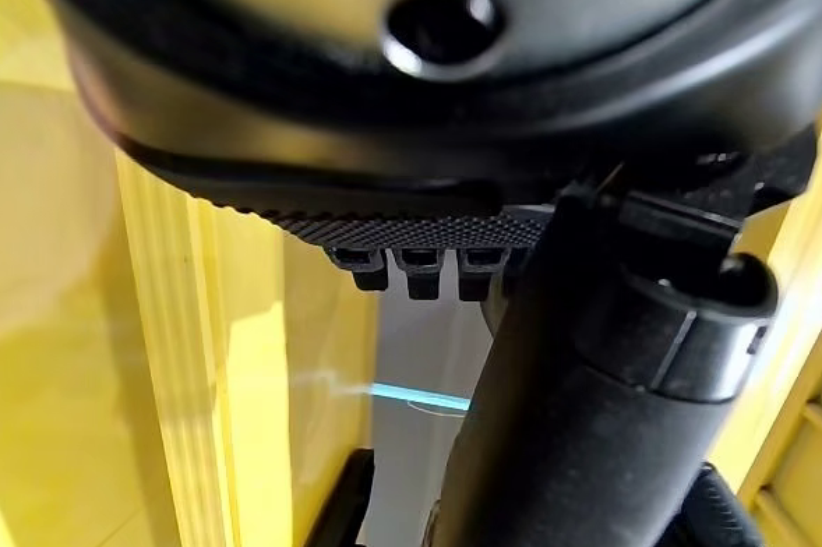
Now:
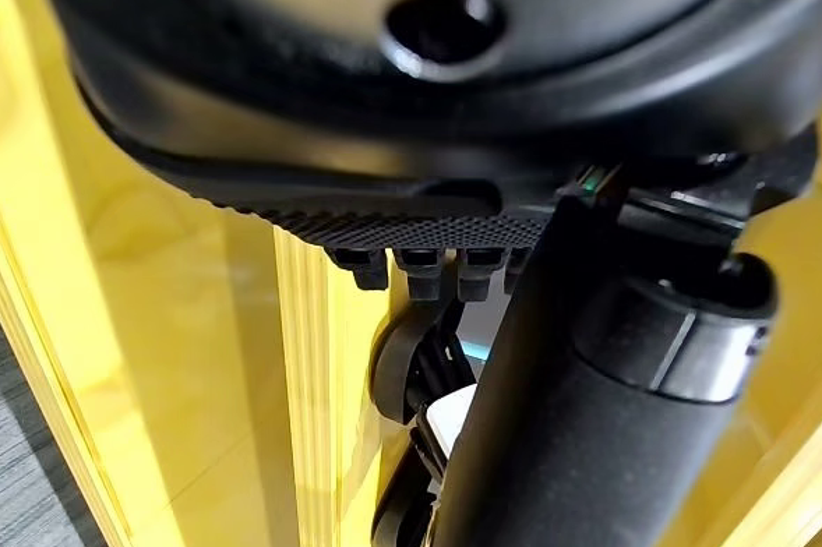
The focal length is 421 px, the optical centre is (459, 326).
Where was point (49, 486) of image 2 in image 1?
out of view
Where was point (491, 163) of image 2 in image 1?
on the gripper
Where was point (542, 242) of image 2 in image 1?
on the gripper
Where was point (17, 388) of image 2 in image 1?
out of view
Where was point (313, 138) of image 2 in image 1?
on the gripper
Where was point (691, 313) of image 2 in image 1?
on the gripper
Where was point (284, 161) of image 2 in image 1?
on the gripper
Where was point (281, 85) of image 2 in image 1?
on the gripper
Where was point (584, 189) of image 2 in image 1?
on the gripper
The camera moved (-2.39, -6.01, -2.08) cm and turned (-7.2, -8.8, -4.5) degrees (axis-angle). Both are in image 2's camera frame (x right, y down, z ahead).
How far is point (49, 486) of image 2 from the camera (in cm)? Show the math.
Match in image 1: out of view, so can't triangulate
Depth by eye ≈ 72.3 cm
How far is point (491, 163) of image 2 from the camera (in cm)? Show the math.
Match in image 1: it moves with the camera, so can't triangulate
Depth by eye ≈ 5.5 cm
